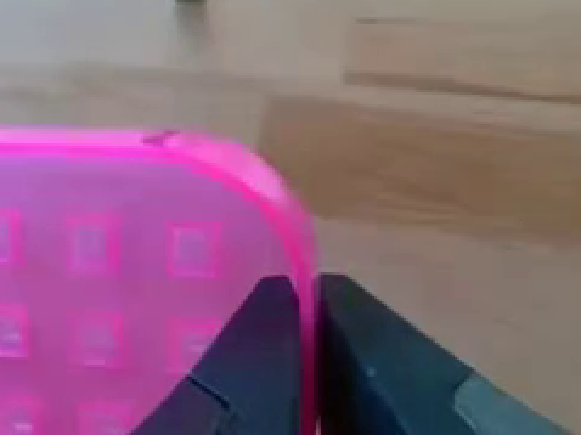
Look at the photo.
So how far away from us is the spot at <497, 154> in this picture?
=> Depth: 222 millimetres.
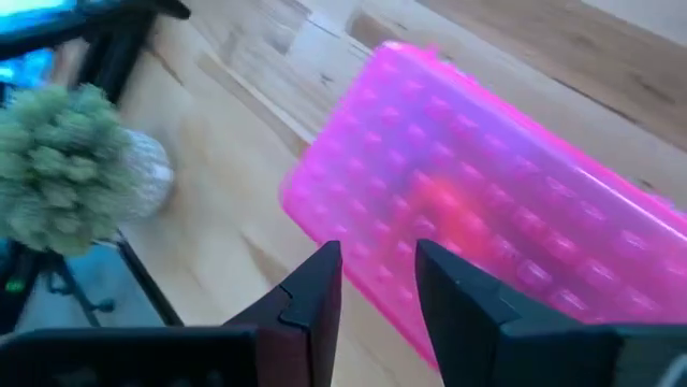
So how far away from us is the spot at <552, 56> in this picture?
=> Depth: 211 millimetres.
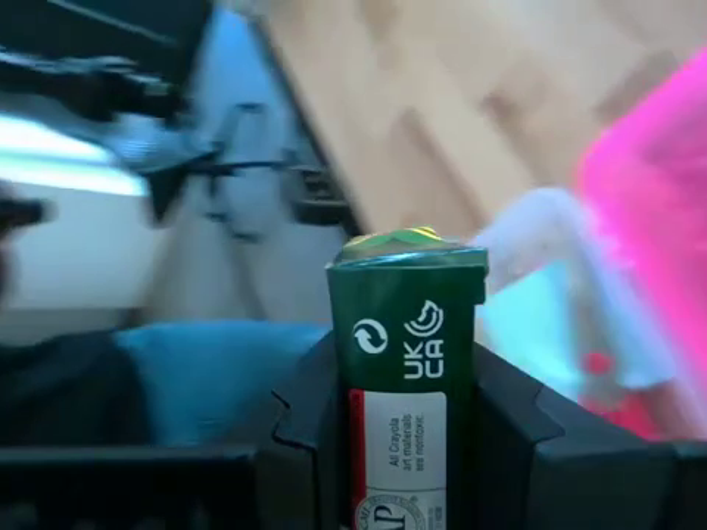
So how far away from us is the spot at <321, 96> in this picture?
=> Depth: 470 millimetres.
